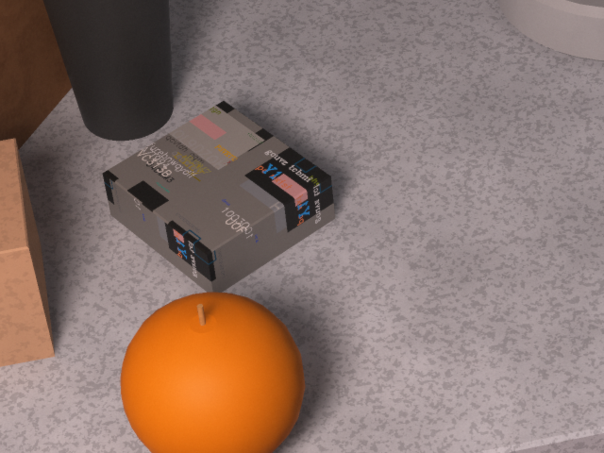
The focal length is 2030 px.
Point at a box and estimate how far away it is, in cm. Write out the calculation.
Position in the image: (219, 197)
Endpoints: (146, 243), (291, 148)
Apparent size = √((291 - 146)² + (243 - 148)²) = 173 px
True size ≈ 8.3 cm
Distance = focal length × true size / apparent size = 2030 × 8.3 / 173 = 97.4 cm
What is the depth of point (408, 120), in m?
1.03
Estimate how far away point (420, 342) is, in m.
0.92
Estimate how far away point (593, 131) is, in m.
1.01
